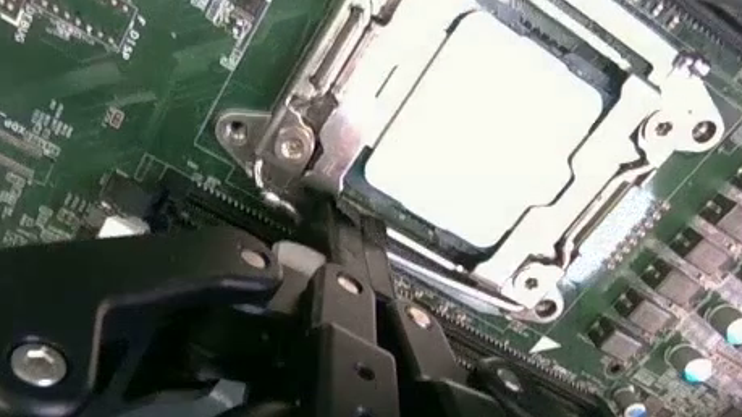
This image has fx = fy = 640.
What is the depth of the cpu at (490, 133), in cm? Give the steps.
Real size ≈ 4.5 cm
Endpoints: (430, 223), (547, 50)
Size in pixels = √((547 - 430)² + (223 - 50)²) = 209 px
Distance = focal length · real size / size in pixels = 640 · 4.5 / 209 = 13.8 cm
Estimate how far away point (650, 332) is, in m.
0.170
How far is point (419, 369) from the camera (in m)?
0.110
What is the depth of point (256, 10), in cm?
13.7
